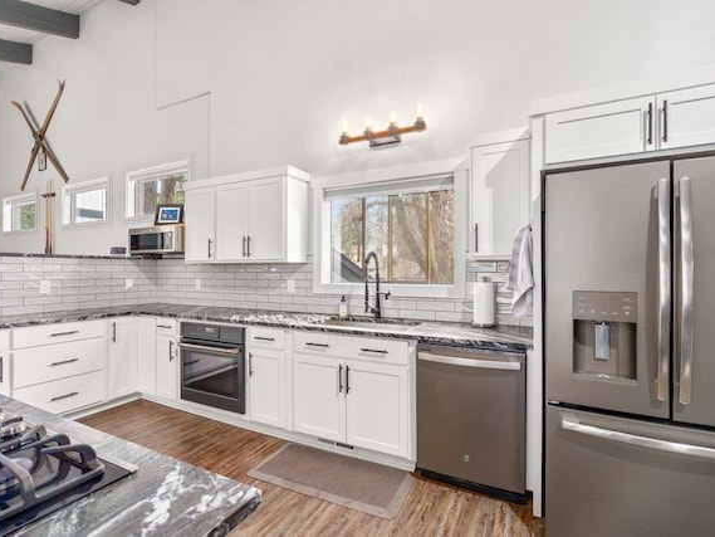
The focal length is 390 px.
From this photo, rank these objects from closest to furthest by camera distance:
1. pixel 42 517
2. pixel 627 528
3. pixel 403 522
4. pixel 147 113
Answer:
pixel 42 517
pixel 627 528
pixel 403 522
pixel 147 113

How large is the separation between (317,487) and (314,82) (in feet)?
11.0

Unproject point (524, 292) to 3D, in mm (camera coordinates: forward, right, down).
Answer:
(2166, 922, 132)

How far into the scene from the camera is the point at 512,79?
2845 millimetres

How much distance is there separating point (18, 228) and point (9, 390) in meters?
4.75

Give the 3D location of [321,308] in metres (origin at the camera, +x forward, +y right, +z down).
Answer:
(3.57, -0.34, 0.37)

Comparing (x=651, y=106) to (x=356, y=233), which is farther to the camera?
(x=356, y=233)

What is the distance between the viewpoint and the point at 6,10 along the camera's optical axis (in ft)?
15.5

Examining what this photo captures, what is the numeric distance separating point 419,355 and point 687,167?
160cm

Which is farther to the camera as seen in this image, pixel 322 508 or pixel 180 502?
pixel 322 508

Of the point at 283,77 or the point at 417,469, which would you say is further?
the point at 283,77

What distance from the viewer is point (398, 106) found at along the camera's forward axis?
326cm

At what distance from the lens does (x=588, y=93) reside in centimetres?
198

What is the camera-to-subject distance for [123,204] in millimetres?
4856

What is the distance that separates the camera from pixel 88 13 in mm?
5320

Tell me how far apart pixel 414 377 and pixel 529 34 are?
8.29 ft

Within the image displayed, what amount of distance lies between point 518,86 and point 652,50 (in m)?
0.77

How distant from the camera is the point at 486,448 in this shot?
225 cm

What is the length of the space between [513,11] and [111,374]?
15.0 feet

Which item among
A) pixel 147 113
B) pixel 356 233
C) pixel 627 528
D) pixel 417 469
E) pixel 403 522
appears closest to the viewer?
pixel 627 528

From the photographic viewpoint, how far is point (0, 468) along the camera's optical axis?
68cm

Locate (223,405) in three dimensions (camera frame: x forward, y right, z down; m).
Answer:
(3.24, -1.14, 1.15)

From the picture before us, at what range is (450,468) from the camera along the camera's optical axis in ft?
7.73
